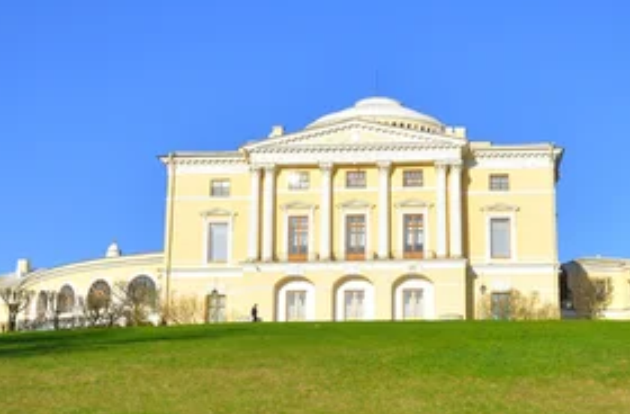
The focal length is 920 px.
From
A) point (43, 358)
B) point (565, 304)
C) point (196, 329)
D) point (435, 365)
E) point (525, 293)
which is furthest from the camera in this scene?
point (565, 304)

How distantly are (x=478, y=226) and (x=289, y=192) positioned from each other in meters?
11.7

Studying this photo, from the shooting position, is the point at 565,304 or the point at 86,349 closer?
the point at 86,349

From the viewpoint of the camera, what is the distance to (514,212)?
182ft

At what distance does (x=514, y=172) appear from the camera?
184ft

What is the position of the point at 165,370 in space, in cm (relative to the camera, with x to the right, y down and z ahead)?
(-326, 359, 2054)

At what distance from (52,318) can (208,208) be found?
12.3 m

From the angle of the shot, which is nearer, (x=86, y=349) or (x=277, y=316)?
(x=86, y=349)

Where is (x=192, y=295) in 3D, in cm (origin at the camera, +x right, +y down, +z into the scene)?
(-739, 541, 5678)

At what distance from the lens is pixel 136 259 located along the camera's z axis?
68660mm

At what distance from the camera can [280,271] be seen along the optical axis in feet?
177

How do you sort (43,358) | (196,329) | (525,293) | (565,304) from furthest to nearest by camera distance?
1. (565,304)
2. (525,293)
3. (196,329)
4. (43,358)

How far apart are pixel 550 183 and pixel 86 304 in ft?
93.8

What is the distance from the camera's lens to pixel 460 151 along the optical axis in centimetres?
5466

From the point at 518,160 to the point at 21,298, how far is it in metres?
31.4

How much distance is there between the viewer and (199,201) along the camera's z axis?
58.7 m

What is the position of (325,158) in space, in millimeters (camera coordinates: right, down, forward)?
(647, -2897, 55850)

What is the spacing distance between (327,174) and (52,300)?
68.0 feet

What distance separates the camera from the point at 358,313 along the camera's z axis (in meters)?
53.0

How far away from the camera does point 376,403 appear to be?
50.7 ft

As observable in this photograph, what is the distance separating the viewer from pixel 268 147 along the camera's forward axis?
56349mm

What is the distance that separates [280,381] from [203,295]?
38.6 m

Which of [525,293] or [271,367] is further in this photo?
[525,293]
